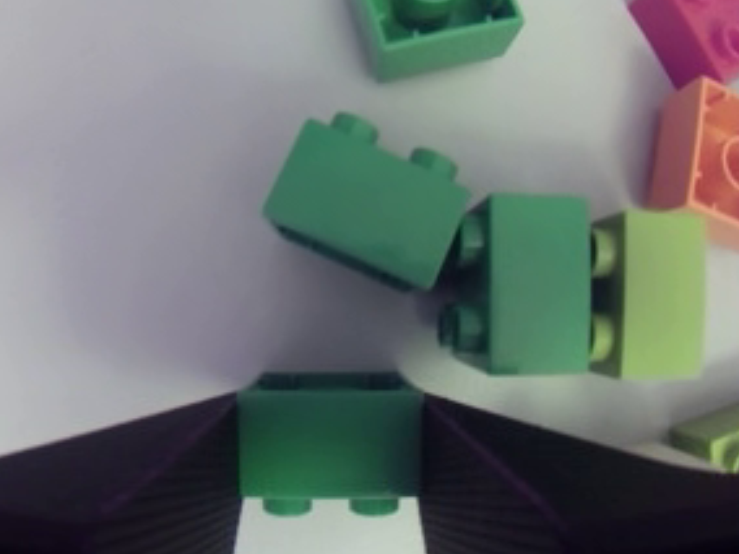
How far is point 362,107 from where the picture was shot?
13.2 cm

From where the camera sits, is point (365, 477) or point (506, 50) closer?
point (365, 477)

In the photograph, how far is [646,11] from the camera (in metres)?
0.13

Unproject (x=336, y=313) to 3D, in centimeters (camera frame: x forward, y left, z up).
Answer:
(13.0, 0.7, -0.8)

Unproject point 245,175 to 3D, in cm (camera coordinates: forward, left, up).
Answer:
(13.0, 2.8, 2.3)

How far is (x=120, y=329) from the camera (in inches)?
5.00

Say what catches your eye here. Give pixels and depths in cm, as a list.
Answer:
- dark green brick (329, 446): 10.0 cm

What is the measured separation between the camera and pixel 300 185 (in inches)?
3.91

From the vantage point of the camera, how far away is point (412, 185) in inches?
3.94

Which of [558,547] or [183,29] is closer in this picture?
[558,547]

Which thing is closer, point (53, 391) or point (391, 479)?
point (391, 479)

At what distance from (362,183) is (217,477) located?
0.05 m

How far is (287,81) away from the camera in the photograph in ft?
0.43

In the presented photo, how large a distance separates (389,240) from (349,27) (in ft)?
0.21

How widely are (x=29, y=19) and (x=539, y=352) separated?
0.488 feet

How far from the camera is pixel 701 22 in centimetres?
11.9

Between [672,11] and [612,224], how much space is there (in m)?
0.06

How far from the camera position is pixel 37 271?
0.13 m
